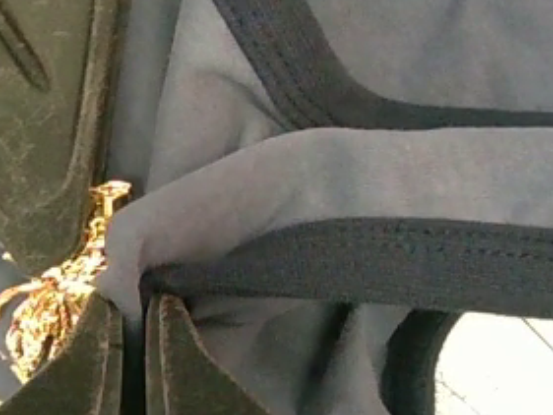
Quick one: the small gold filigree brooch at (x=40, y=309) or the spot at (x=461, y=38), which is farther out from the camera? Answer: spot at (x=461, y=38)
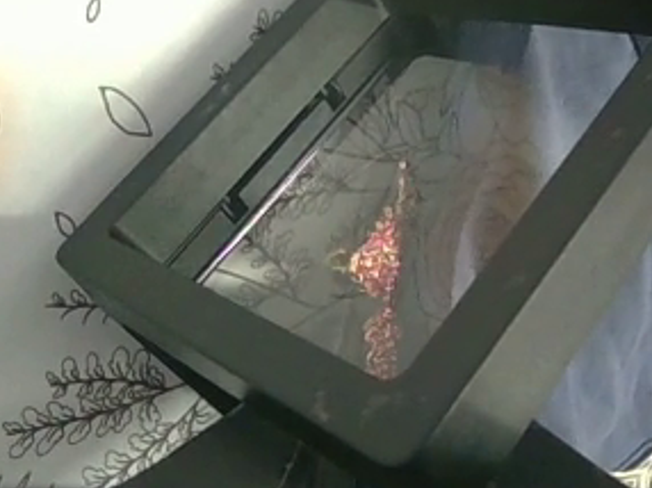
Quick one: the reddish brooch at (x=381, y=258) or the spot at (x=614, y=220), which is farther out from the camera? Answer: reddish brooch at (x=381, y=258)
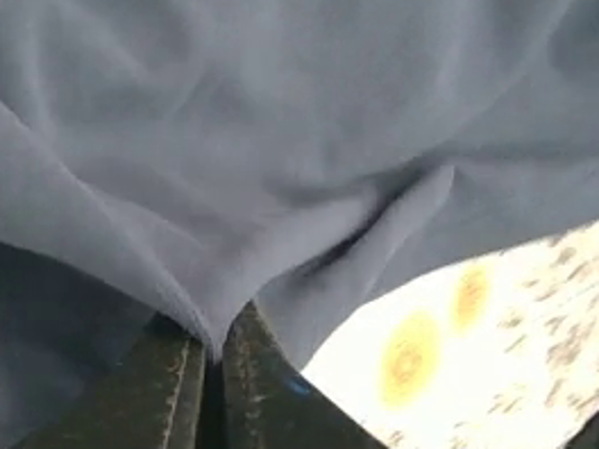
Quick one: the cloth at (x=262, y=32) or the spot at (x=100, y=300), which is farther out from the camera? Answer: cloth at (x=262, y=32)
